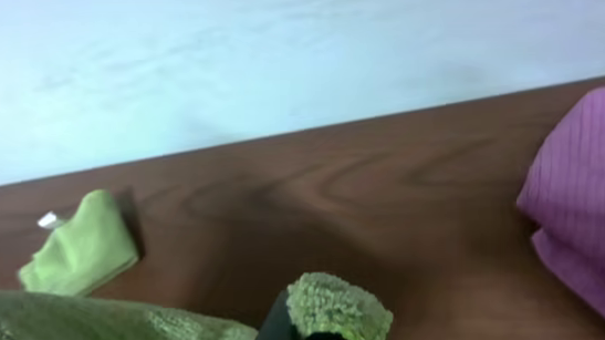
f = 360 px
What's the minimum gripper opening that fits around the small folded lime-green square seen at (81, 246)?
For the small folded lime-green square seen at (81, 246), the width is 16cm.

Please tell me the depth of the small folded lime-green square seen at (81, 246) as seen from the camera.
The small folded lime-green square seen at (81, 246) lies at roughly 48cm from the camera.

